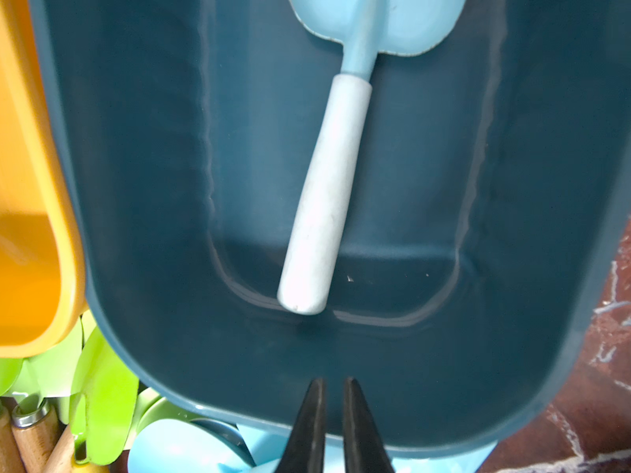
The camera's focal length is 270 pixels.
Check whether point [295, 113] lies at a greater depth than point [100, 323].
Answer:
Yes
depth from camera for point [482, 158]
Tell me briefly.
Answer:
0.119 m or so.
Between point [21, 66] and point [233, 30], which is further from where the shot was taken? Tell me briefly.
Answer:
The more distant is point [233, 30].
